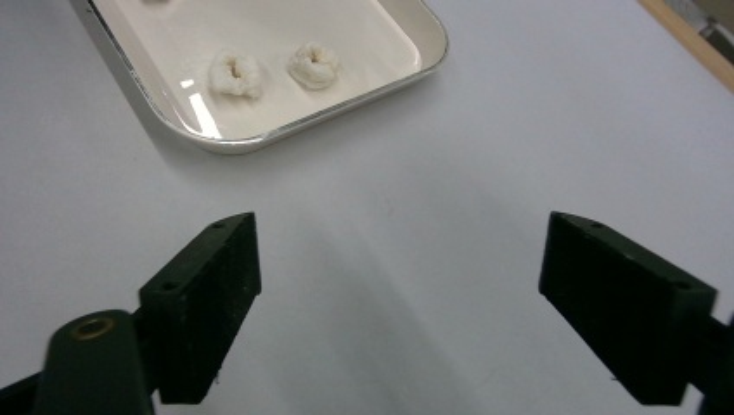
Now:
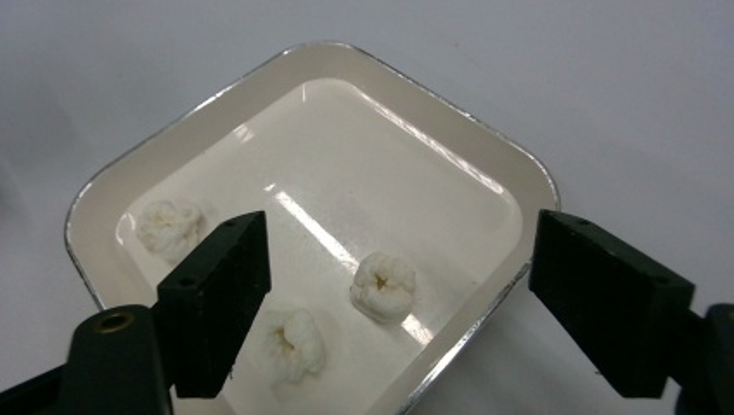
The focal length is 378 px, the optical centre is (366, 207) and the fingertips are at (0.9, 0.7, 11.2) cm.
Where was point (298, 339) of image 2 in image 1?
[246, 69]
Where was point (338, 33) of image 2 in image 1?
out of view
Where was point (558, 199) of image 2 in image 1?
[445, 49]
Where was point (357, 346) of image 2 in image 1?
[285, 96]
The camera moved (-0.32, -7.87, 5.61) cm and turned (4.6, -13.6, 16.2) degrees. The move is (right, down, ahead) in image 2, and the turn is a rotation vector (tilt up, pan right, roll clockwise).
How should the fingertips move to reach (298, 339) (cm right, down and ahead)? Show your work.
Match in image 1: (246, 69)
Lens distortion: small
Without the rotation = (246, 69) rotated by (-4.6, 13.6, -16.2) degrees = (313, 132)
Disparity in y = 132 - 339 = -207 px
Pixels from centre = 132 - 207 = -75 px
Depth = (focal length * move down - pixels from centre * move ahead) / disparity = (378 * (-7.87) - (-75) * 5.61) / (-207) = (-2974.86 - (-420.75)) / (-207) = -2554.11 / (-207) = 12.3 cm
Right of the camera = (x - centre x) * depth / focal length = (298 - 366) * 12.3 / 378 = -2.2 cm
Down from the camera = (y - centre y) * depth / focal length = (339 - 207) * 12.3 / 378 = 4.3 cm
From the fingertips = (right, down, depth) - fingertips = (-2.2, 4.3, 12.3) - (0.9, 0.7, 11.2) = (-3.1, 3.6, 1.1) cm
Between the fingers? no
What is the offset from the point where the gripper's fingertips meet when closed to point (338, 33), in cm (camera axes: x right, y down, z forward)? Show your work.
Match in image 1: out of view, so can't triangulate
Depth ~ 22.2 cm
Right of the camera = (x - centre x) * depth / focal length = (338 - 366) * 22.2 / 378 = -1.6 cm
Down from the camera = (y - centre y) * depth / focal length = (33 - 207) * 22.2 / 378 = -10.2 cm
From the fingertips = (right, down, depth) - fingertips = (-1.6, -10.2, 22.2) - (0.9, 0.7, 11.2) = (-2.5, -10.9, 11.0) cm
Between the fingers? no
